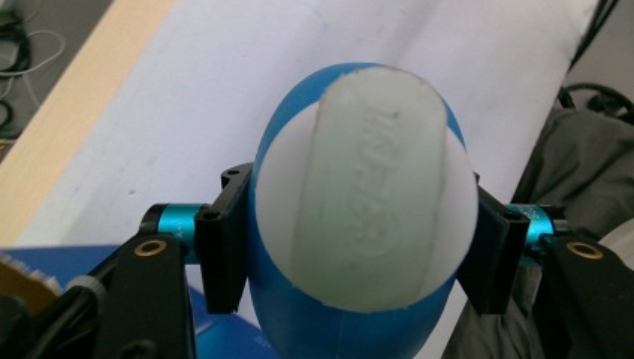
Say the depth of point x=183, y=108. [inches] 16 inches
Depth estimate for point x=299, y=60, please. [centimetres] 42 centimetres
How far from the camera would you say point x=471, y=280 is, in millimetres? 90 millimetres
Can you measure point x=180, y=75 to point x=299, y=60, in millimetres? 154 millimetres
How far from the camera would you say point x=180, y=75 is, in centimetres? 41 centimetres
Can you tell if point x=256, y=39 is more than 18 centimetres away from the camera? Yes
